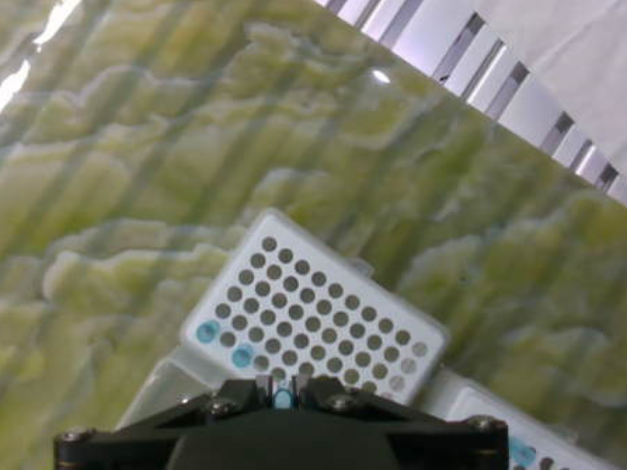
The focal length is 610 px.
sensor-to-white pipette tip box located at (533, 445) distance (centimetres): 31
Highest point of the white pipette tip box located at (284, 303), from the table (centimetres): 6
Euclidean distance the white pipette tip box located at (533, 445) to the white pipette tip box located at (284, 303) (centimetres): 14
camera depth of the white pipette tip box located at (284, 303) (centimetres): 31
